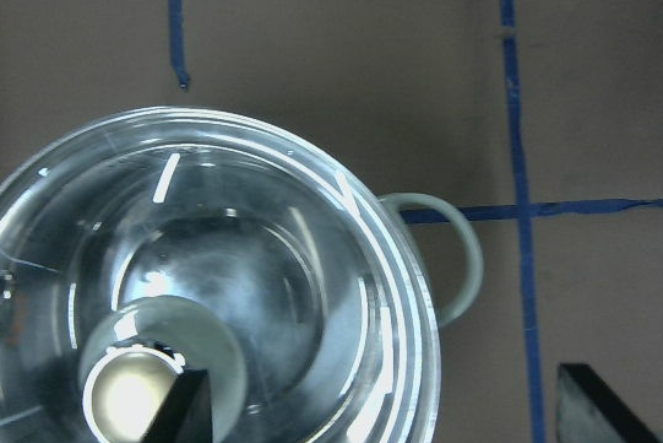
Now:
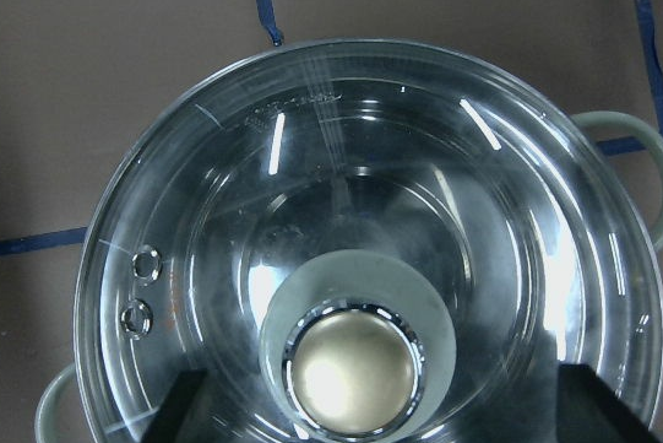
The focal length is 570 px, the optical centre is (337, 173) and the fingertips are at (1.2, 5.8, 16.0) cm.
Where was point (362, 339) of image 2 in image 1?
[149, 373]
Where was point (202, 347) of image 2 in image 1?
[71, 353]
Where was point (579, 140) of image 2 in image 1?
[386, 221]
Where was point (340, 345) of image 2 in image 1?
[131, 377]
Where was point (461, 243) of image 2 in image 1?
[314, 289]
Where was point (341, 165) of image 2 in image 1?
[219, 205]
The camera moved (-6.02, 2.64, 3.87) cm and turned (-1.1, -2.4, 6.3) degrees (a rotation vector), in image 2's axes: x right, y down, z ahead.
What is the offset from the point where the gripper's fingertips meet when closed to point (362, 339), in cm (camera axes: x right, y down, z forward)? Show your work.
Same point in image 1: (149, 373)
Lens distortion: small
Corrected for the turn = (149, 373) rotated by (1.1, 2.4, -6.3) degrees = (198, 376)
Parallax in x = 198 - 362 = -164 px
Pixels from centre = 198 - 337 = -139 px
Depth = (focal length × move right - pixels from centre × move ahead) / parallax = (570 × (-6.02) - (-139) × 3.87) / (-164) = (-3431.4 - (-537.93)) / (-164) = -2893.47 / (-164) = 17.6 cm
Right of the camera = (x - centre x) × depth / focal length = (362 - 337) × 17.6 / 570 = 0.8 cm
Down from the camera = (y - centre y) × depth / focal length = (339 - 173) × 17.6 / 570 = 5.1 cm
From the fingertips = (right, down, depth) - fingertips = (0.8, 5.1, 17.6) - (1.2, 5.8, 16.0) = (-0.4, -0.7, 1.6) cm
Between the fingers? no
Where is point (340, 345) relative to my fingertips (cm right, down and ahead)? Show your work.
Same point in image 1: (131, 377)
Lens distortion: small
Corrected for the turn = (131, 377) rotated by (1.1, 2.4, -6.3) degrees = (181, 382)
Parallax in x = 181 - 340 = -159 px
Pixels from centre = 181 - 337 = -156 px
Depth = (focal length × move right - pixels from centre × move ahead) / parallax = (570 × (-6.02) - (-156) × 3.87) / (-159) = (-3431.4 - (-603.72)) / (-159) = -2827.68 / (-159) = 17.8 cm
Right of the camera = (x - centre x) × depth / focal length = (340 - 337) × 17.8 / 570 = 0.1 cm
Down from the camera = (y - centre y) × depth / focal length = (345 - 173) × 17.8 / 570 = 5.4 cm
From the fingertips = (right, down, depth) - fingertips = (0.1, 5.4, 17.8) - (1.2, 5.8, 16.0) = (-1.1, -0.4, 1.8) cm
Between the fingers? no
